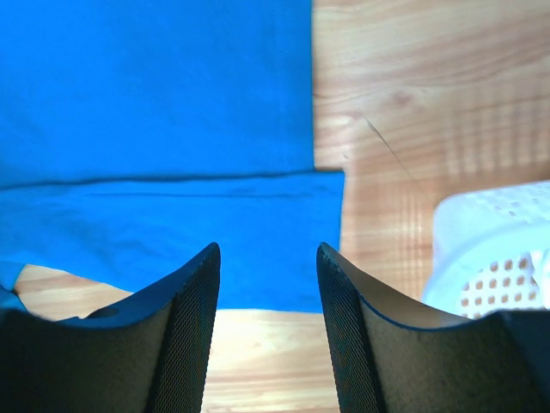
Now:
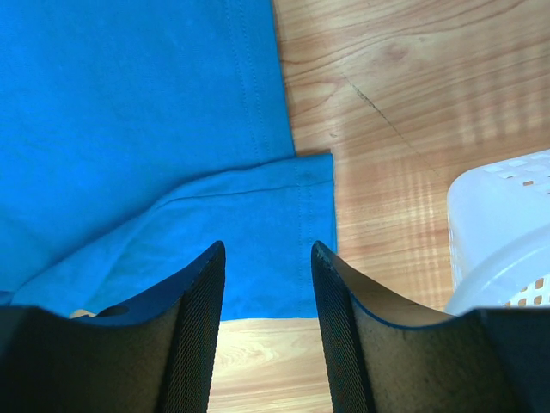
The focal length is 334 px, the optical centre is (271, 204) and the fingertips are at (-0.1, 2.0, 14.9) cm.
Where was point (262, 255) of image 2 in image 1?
[270, 251]
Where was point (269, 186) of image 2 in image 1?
[288, 193]
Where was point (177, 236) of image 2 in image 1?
[195, 226]
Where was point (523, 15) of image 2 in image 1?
[499, 82]
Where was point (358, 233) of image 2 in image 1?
[358, 241]
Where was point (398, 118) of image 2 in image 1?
[399, 148]
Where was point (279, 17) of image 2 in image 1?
[316, 61]
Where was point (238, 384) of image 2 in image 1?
[233, 373]
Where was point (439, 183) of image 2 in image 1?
[428, 205]
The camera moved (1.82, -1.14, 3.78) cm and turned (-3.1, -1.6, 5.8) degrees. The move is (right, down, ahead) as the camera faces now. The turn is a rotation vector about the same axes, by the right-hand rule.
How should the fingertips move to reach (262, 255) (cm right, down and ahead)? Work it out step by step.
In image 1: (270, 251)
Lens distortion: small
With the camera's turn undone = (270, 251) rotated by (3.1, 1.6, -5.8) degrees = (283, 232)
Parallax in y = 232 − 255 = -23 px
Pixels from centre = 232 − 204 = 28 px
Depth = (focal length × move down − pixels from centre × move ahead) ÷ parallax = (334 × (-1.14) − 28 × 3.78) ÷ (-23) = (-380.76 − 105.84) ÷ (-23) = -486.6 ÷ (-23) = 21.2 cm
Right of the camera = (x − centre x) × depth ÷ focal length = (262 − 271) × 21.2 ÷ 334 = -0.6 cm
Down from the camera = (y − centre y) × depth ÷ focal length = (255 − 204) × 21.2 ÷ 334 = 3.2 cm
Offset = (right, down, depth) − fingertips = (-0.6, 3.2, 21.2) − (-0.1, 2.0, 14.9) = (-0.5, 1.2, 6.3) cm
Between the fingers? no
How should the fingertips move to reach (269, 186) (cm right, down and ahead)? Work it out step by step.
In image 1: (288, 193)
Lens distortion: small
With the camera's turn undone = (288, 193) rotated by (3.1, 1.6, -5.8) degrees = (295, 173)
Parallax in x = 295 − 269 = 26 px
Pixels from centre = 295 − 271 = 24 px
Depth = (focal length × move right − pixels from centre × move ahead) ÷ parallax = (334 × 1.82 − 24 × 3.78) ÷ 26 = (607.88 − 90.72) ÷ 26 = 517.16 ÷ 26 = 19.9 cm
Right of the camera = (x − centre x) × depth ÷ focal length = (269 − 271) × 19.9 ÷ 334 = -0.1 cm
Down from the camera = (y − centre y) × depth ÷ focal length = (186 − 204) × 19.9 ÷ 334 = -1.1 cm
Offset = (right, down, depth) − fingertips = (-0.1, -1.1, 19.9) − (-0.1, 2.0, 14.9) = (0.0, -3.1, 5.0) cm
Between the fingers? no
